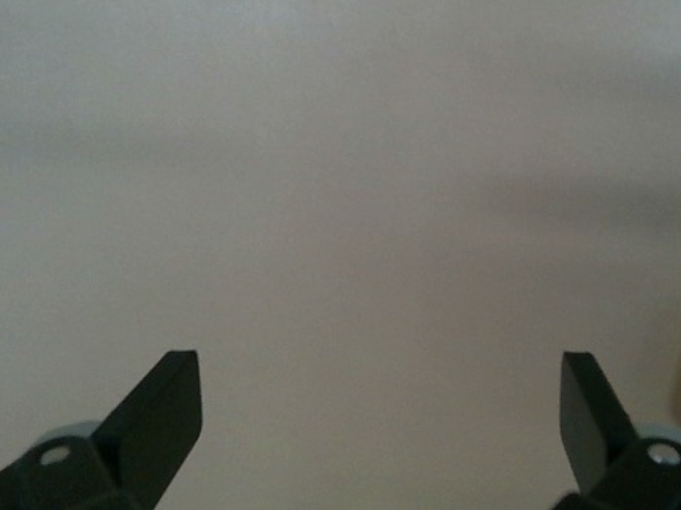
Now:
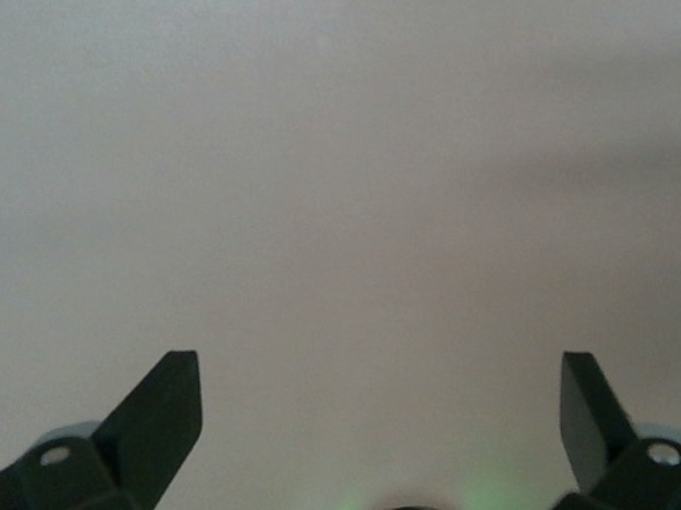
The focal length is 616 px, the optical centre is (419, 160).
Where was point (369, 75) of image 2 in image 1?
[305, 180]
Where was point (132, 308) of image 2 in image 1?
[3, 374]
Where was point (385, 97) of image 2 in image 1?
[318, 207]
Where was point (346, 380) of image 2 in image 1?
[225, 496]
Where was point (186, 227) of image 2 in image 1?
[76, 301]
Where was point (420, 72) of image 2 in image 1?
[362, 188]
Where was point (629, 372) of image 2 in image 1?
out of view
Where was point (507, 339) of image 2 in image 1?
[409, 489]
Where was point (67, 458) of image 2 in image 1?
on the gripper
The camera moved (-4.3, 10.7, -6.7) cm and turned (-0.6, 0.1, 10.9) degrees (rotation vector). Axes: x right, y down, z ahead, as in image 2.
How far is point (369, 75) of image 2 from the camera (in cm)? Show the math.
In image 1: (305, 180)
Lens distortion: small
Without the rotation = (305, 180) rotated by (0.6, -0.1, -10.9) degrees = (309, 195)
Disparity in y = 195 - 75 = 120 px
Pixels from centre = 195 - 160 = 35 px
Depth = (focal length · move down - pixels from centre · move ahead) / disparity = (616 · 10.7 - 35 · (-6.7)) / 120 = (6591.2 - (-234.5)) / 120 = 6825.7 / 120 = 56.9 cm
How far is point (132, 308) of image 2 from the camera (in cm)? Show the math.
In image 1: (3, 374)
Lens distortion: small
Without the rotation = (3, 374) rotated by (0.6, -0.1, -10.9) degrees = (50, 442)
Disparity in y = 442 - 308 = 134 px
Pixels from centre = 442 - 160 = 282 px
Depth = (focal length · move down - pixels from centre · move ahead) / disparity = (616 · 10.7 - 282 · (-6.7)) / 134 = (6591.2 - (-1889.4)) / 134 = 8480.6 / 134 = 63.3 cm
